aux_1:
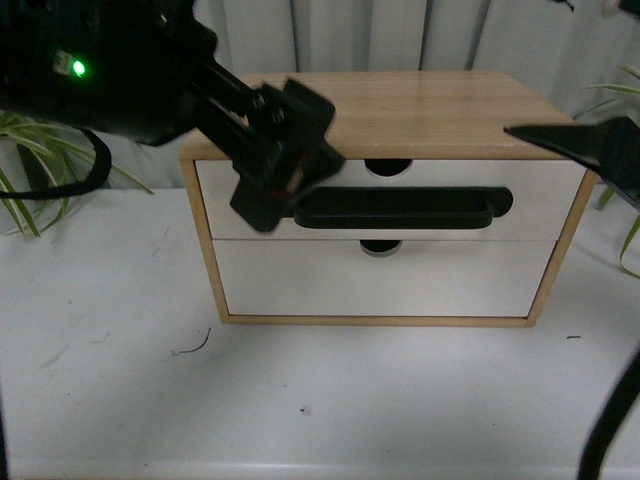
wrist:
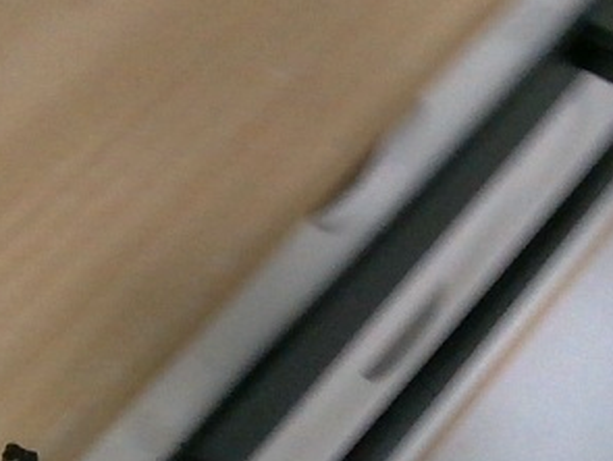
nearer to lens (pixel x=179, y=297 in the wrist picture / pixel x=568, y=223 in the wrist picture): Pixel x=179, y=297 in the wrist picture.
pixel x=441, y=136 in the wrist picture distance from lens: 19.8 cm.
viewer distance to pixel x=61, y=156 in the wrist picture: 19.2 cm.
